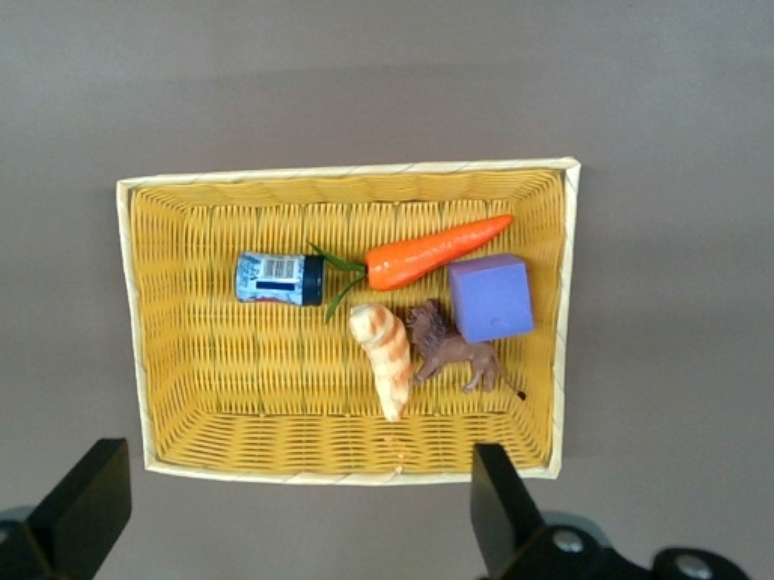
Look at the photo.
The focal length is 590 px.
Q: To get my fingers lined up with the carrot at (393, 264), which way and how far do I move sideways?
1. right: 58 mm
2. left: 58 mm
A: 1
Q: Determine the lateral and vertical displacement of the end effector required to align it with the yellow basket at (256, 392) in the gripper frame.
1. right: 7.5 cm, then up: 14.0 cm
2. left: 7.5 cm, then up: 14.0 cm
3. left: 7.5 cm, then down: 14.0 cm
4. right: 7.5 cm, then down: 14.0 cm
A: 3
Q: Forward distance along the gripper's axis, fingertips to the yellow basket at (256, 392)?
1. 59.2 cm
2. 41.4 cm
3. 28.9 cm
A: 2
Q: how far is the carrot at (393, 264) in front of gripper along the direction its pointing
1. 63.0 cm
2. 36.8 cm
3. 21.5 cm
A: 2
